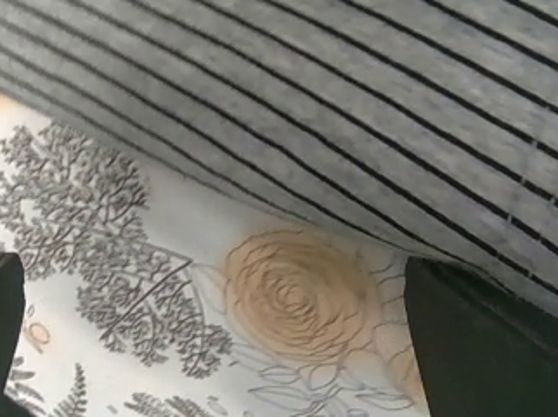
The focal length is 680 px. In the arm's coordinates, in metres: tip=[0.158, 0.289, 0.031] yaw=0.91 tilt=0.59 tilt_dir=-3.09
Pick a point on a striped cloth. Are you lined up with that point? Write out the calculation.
Striped cloth: pixel (437, 7)
Where the gripper would land: (248, 227)
Gap right in the picture: about 0.039 m
Gap up in the picture: about 0.058 m
Picture right, in the arm's axes = (cos(yaw), sin(yaw)) = (cos(0.91), sin(0.91)) = (0.614, 0.790)
Picture up, in the arm's axes = (-sin(yaw), cos(yaw)) = (-0.790, 0.614)
Move = gap right * picture right + gap up * picture up = 0.039 * (0.614, 0.790) + 0.058 * (-0.790, 0.614) = (-0.022, 0.066) m
Target = tip + move = (0.158, 0.289) + (-0.022, 0.066) = (0.136, 0.355) m
Length of the move = sqrt((-0.022)^2 + 0.066^2) = 0.070 m
Lined up (within 0.02 m)? 0.070 >= 0.02, so no
